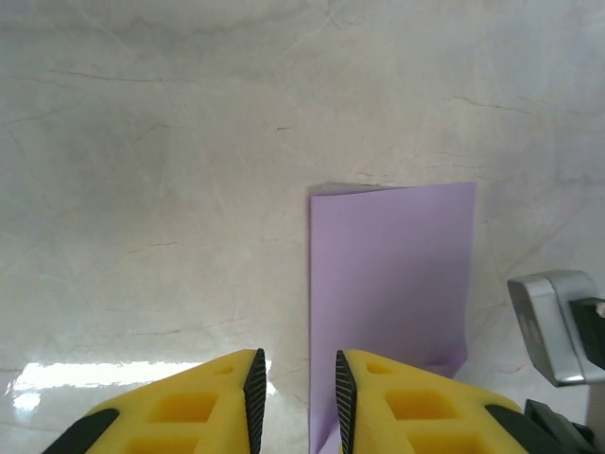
The sideways correction needed to align the end effector with the paper plane at (392, 284) is 4.7 centimetres right.
Distance from the claw tips to the silver-grey metal block at (553, 326) is estimated at 10.8 centimetres.
Along where the gripper points, the separation between its tips and the paper plane at (392, 284) is 8.4 centimetres.
